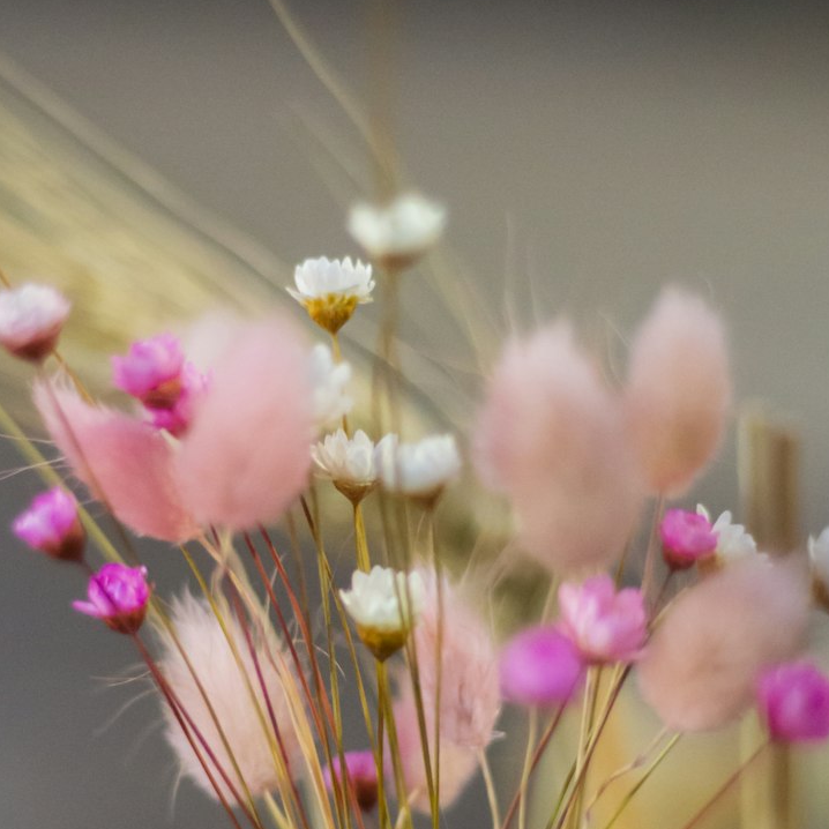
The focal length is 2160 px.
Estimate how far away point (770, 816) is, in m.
0.410
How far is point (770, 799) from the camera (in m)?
0.408
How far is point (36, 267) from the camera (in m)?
0.369
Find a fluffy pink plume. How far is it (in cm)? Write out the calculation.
Position in the image: (558, 450)
Edges: (529, 336), (589, 565)
Size in the image = √((589 - 529)² + (565 - 336)²) = 237 px
Actual size ≈ 2.8 cm
Distance = focal length × actual size / size in the image = 2160 × 2.8 / 237 = 25.5 cm
